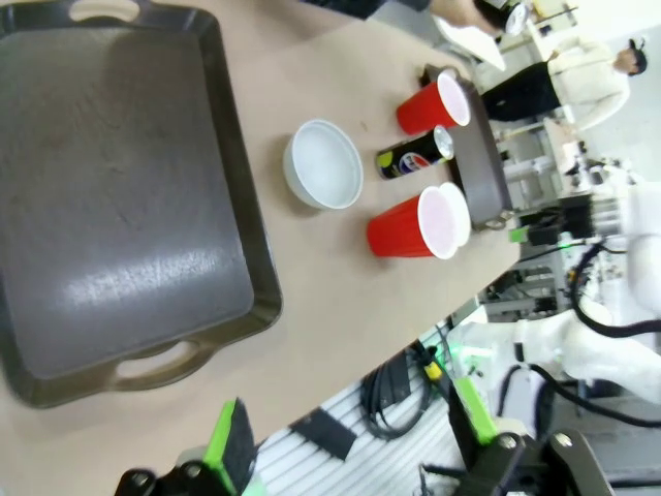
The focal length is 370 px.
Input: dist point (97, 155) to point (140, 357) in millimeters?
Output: 195 mm
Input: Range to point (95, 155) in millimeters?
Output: 302 mm
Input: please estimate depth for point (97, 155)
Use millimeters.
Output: 303 mm
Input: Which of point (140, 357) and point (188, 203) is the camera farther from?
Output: point (188, 203)
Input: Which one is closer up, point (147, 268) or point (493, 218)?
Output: point (147, 268)
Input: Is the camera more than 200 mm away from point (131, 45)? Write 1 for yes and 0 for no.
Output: 1
